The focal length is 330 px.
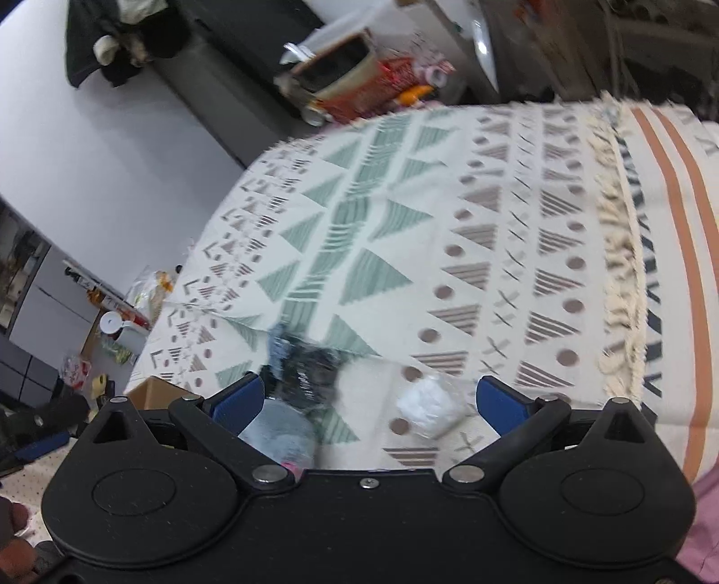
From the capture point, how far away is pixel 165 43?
838 mm

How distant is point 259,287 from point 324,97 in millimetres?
380

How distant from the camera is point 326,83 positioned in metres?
0.530

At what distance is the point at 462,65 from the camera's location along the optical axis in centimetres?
50.8

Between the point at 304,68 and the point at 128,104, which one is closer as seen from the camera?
the point at 304,68

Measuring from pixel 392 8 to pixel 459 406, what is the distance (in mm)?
734

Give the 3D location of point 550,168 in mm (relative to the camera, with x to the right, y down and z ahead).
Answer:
(203, -143, 318)

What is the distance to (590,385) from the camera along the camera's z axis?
0.663ft

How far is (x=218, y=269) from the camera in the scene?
555mm

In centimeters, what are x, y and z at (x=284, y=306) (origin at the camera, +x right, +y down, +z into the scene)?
(-10.2, 1.3, 39.7)

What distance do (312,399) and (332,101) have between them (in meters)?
0.532

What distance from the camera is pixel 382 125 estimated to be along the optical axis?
0.521m

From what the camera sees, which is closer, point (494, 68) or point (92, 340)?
point (494, 68)

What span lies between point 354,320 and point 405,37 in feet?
2.255

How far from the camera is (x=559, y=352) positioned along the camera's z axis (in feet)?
0.756

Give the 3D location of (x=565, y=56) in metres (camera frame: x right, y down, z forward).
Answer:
(0.419, -0.513, 0.486)

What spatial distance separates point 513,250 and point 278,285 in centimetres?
29.5

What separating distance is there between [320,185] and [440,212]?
0.237 meters

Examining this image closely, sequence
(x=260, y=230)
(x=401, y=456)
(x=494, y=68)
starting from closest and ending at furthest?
(x=401, y=456)
(x=260, y=230)
(x=494, y=68)

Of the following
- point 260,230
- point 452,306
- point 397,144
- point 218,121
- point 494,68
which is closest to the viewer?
point 452,306

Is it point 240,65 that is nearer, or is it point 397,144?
point 397,144

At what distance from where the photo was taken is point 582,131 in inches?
12.47

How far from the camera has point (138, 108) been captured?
1.096 metres
